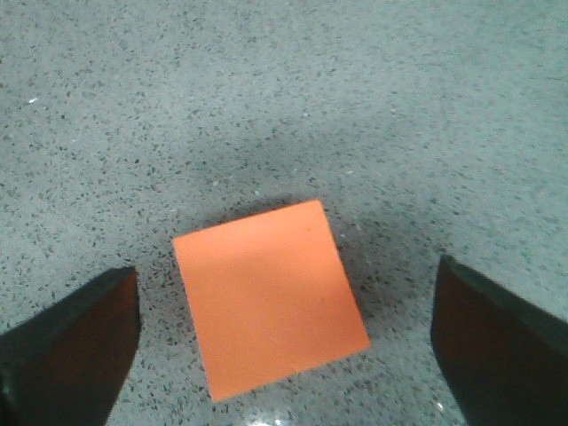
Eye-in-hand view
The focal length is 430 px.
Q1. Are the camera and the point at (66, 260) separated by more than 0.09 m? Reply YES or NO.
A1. YES.

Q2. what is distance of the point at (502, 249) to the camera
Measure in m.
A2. Its depth is about 0.249 m.

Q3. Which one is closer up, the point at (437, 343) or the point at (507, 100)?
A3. The point at (437, 343), it seems.

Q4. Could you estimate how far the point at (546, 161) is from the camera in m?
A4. Close to 0.270 m.

